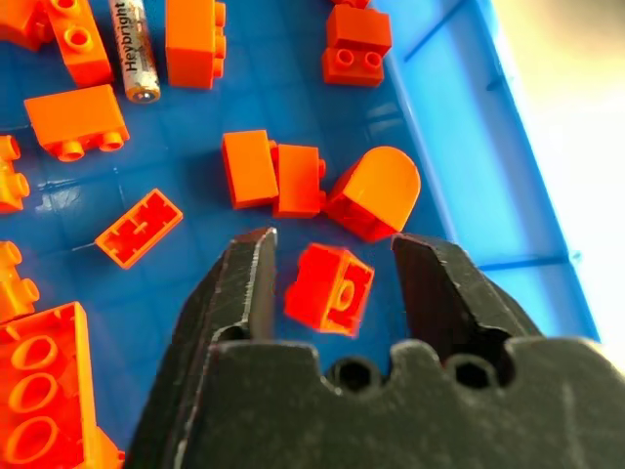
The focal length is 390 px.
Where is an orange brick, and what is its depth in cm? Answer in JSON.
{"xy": [76, 121], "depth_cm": 14.6}
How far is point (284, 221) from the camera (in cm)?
17.5
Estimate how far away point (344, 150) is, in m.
0.189
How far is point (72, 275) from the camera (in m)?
0.147
